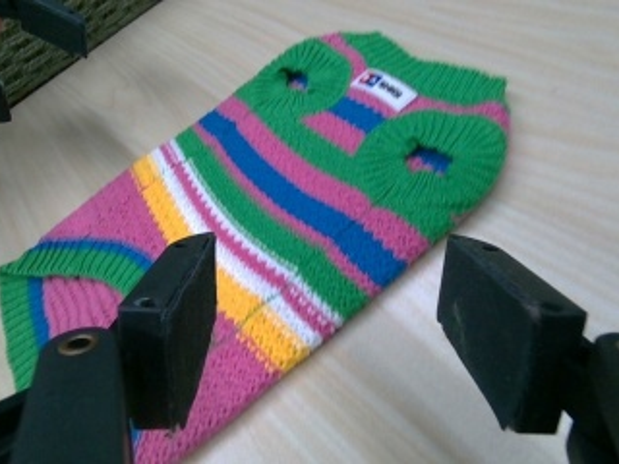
depth reading for the surface at (x=594, y=58): 0.213 meters
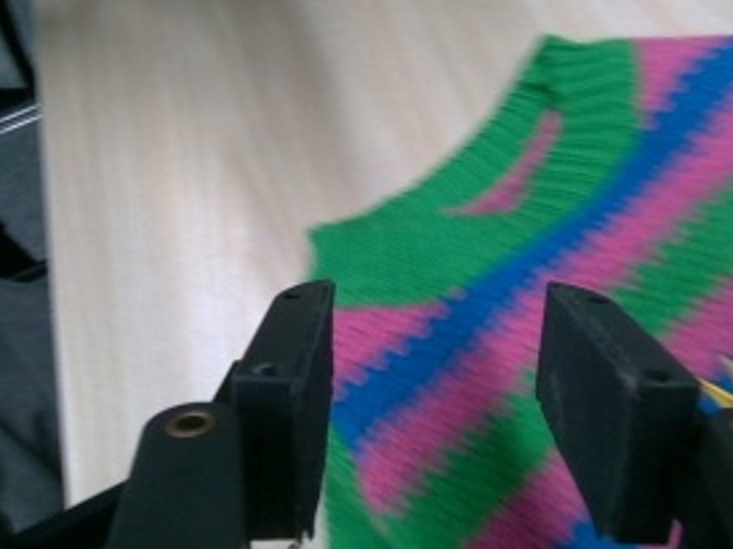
depth reading for the surface at (x=174, y=411): 0.069 meters
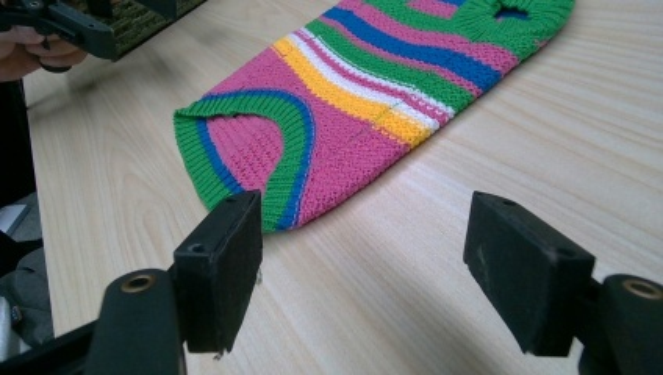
depth reading for the surface at (x=438, y=344): 0.125 meters
